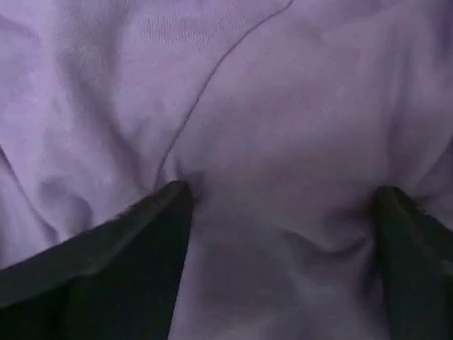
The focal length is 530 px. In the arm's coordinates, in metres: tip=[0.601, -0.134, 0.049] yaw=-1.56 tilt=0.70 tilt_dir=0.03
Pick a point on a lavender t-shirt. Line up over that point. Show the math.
Lavender t-shirt: pixel (276, 11)
Where the gripper would land: (280, 198)
Error right in the image ≈ 0.000 m
Error up in the image ≈ 0.051 m
Image right, in the arm's axes = (cos(yaw), sin(yaw)) = (cos(-1.56), sin(-1.56)) = (0.011, -1.000)
Image up, in the arm's axes = (-sin(yaw), cos(yaw)) = (1.000, 0.011)
Move = error right × image right + error up × image up = 0.000 × (0.011, -1.000) + 0.051 × (1.000, 0.011) = (0.051, 0.001) m
Goal = tip + move = (0.601, -0.134) + (0.051, 0.001) = (0.652, -0.133) m
Distance to move = √(0.051² + 0.001²) = 0.051 m
Lined up before moving (within 0.02 m)? 0.051 ≥ 0.02, so no
